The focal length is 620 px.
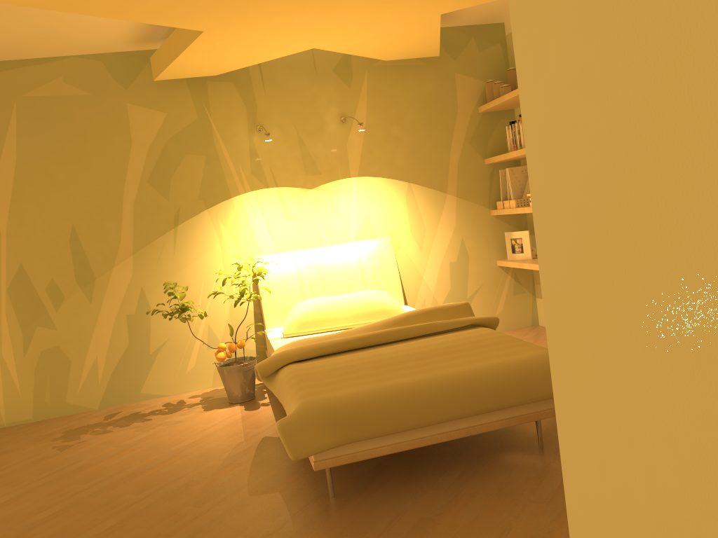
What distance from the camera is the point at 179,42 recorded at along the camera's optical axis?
142 inches

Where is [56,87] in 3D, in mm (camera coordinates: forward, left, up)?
(4141, 2015, 1212)

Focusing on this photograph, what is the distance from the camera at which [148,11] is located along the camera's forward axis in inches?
114

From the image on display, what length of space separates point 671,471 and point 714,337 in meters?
0.17

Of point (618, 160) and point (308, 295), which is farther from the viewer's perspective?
point (308, 295)

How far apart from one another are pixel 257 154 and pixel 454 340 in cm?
221

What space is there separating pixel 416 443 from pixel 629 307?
6.05ft

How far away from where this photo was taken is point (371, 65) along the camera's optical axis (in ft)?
15.1

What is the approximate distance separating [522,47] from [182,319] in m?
3.53

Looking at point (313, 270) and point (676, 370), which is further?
point (313, 270)

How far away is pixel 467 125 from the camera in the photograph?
4.80 meters

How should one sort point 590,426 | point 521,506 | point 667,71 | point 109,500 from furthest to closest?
1. point 109,500
2. point 521,506
3. point 590,426
4. point 667,71

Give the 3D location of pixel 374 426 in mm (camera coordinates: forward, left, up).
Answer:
(2291, -56, -583)

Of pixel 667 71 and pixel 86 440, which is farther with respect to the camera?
pixel 86 440

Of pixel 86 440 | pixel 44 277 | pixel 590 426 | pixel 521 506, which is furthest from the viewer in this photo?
pixel 44 277

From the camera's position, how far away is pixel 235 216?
4448mm

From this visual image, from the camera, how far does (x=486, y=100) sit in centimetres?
482

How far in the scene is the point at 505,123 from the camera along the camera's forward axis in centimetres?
487

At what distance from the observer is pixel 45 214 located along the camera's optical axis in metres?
4.17

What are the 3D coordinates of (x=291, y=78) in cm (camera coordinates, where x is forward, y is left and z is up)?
(448, 49, 138)

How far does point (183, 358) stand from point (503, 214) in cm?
266

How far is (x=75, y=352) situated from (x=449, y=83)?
10.9 ft

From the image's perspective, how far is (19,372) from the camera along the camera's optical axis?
4.19m
